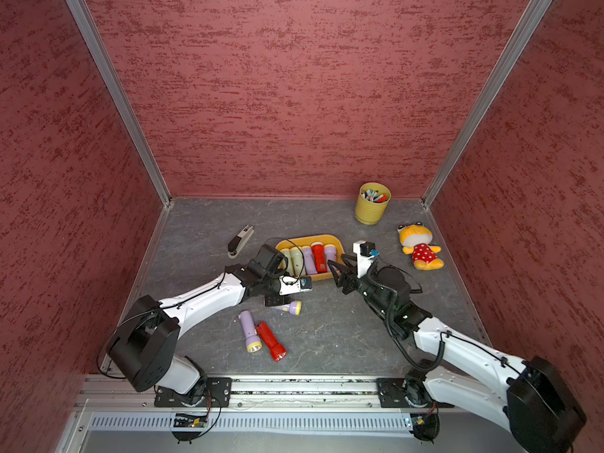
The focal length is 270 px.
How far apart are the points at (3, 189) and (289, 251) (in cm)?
75.3
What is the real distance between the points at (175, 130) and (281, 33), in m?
0.50
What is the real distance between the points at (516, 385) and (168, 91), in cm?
111.2
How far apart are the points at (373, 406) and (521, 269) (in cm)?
56.9
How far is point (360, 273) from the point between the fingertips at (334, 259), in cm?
9.7
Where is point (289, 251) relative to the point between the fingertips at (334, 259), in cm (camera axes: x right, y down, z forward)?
-13.0, -0.3, 19.9
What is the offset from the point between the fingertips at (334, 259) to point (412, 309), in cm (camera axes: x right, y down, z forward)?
15.1, 9.4, -16.4
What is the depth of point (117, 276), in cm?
91.9
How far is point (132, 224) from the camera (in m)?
1.00
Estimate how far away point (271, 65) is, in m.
0.82
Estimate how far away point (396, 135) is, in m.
1.02
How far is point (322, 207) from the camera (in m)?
1.21
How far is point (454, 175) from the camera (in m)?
1.09
